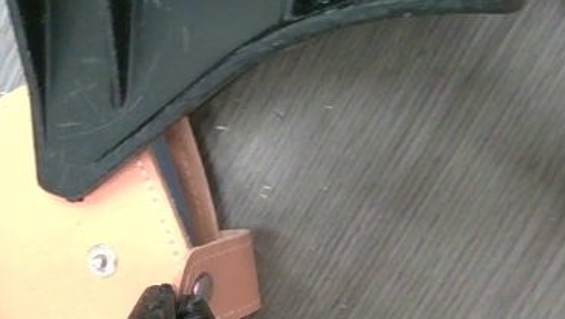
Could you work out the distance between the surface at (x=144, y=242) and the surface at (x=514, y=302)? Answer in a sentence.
I'd say 10.9 cm.

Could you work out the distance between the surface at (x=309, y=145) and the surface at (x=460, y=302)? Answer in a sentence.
I'd say 6.4 cm.

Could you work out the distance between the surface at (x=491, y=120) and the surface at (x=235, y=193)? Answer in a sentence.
I'd say 7.5 cm.

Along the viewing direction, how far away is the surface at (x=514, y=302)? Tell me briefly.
Maybe 20.1 cm.

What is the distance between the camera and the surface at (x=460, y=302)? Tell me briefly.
Somewhere near 20.1 cm.

